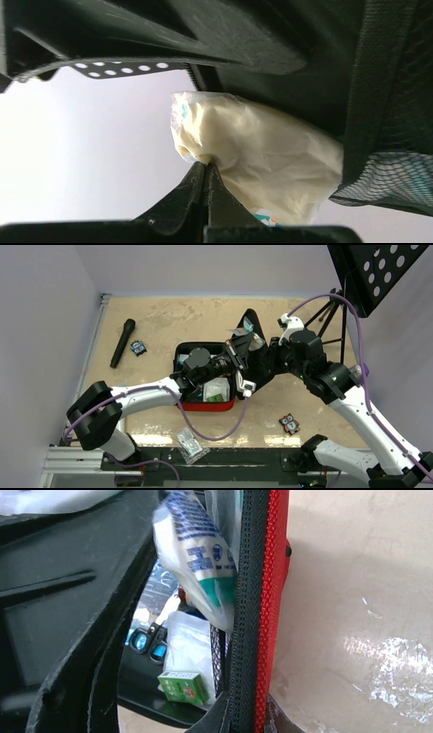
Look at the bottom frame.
For the small green box located at column 183, row 687, is its width over 8 centimeters?
(A) No (B) Yes
Answer: A
please estimate depth for the lid located at column 273, row 567
(A) 18 centimeters (B) 10 centimeters
Answer: B
Distance of the small green box located at column 183, row 687 relative to the lid located at column 273, row 567?
(A) 66 centimeters (B) 30 centimeters (C) 14 centimeters (D) 144 centimeters
Answer: B
